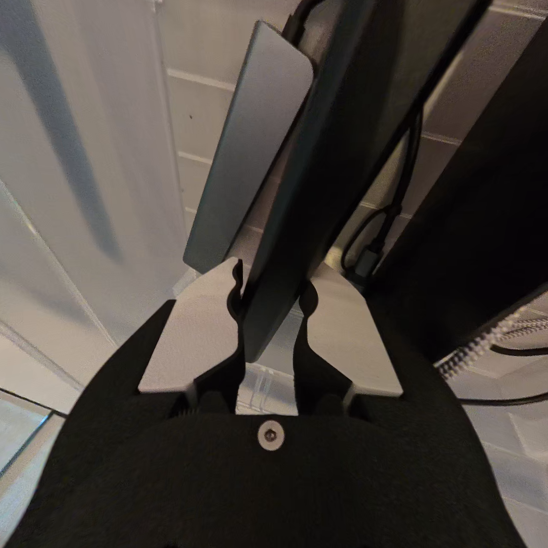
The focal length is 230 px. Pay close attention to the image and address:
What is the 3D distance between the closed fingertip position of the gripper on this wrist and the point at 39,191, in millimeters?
194

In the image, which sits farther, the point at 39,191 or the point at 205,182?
the point at 39,191

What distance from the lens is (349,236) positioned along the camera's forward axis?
134 mm

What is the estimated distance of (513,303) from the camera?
0.168 ft

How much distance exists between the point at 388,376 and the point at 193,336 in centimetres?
6.1

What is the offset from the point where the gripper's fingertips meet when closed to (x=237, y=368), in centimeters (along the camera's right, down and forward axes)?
(-1.0, 3.8, -7.2)

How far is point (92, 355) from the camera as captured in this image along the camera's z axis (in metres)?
0.37

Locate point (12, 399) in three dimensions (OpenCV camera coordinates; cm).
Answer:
(-221.4, 106.7, 195.1)

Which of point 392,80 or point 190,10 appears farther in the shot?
point 190,10

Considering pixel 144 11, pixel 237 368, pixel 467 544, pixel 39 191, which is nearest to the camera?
pixel 467 544

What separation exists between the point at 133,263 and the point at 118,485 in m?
0.20

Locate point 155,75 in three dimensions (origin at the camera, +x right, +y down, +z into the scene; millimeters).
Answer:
(-55, -92, 106)

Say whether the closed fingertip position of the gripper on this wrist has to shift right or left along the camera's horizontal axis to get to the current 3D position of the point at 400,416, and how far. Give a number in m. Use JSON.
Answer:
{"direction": "right", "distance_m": 0.032}

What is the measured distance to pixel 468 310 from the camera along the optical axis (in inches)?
2.43

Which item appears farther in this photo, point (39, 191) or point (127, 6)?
point (39, 191)

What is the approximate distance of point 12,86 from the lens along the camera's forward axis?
0.13m

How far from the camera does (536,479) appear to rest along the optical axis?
0.476 feet

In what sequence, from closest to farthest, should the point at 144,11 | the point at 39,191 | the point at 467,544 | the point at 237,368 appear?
the point at 467,544, the point at 237,368, the point at 144,11, the point at 39,191

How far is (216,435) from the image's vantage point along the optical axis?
0.05m

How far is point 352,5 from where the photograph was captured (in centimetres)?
4.5

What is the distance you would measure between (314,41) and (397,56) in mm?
58

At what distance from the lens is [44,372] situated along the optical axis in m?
2.07

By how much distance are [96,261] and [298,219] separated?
0.24 meters

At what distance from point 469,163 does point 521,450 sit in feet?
0.64

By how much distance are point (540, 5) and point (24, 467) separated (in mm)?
2970

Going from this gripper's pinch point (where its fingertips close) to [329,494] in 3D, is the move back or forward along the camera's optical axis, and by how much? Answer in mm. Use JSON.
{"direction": "back", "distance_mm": 102}

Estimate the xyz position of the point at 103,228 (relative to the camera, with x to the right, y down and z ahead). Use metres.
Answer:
(-0.141, -0.038, 0.189)
